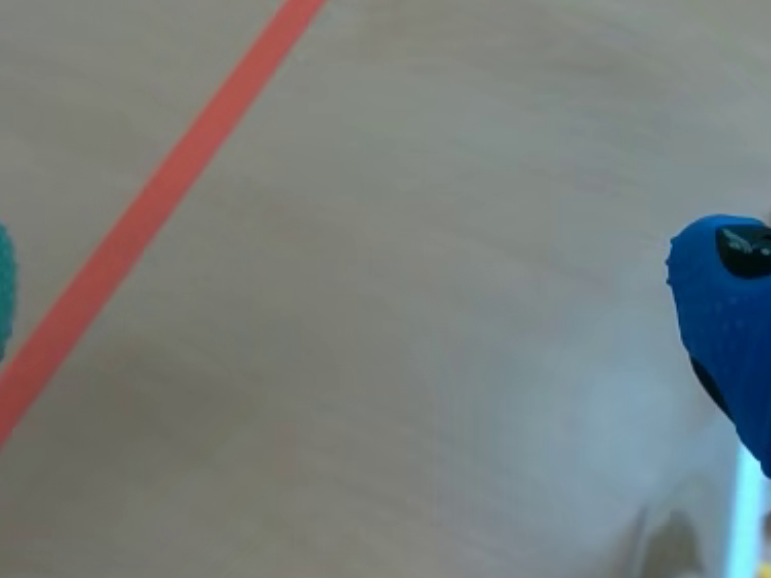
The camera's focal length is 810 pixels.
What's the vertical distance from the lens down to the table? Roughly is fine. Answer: 29 cm
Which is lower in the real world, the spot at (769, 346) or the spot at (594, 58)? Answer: the spot at (594, 58)
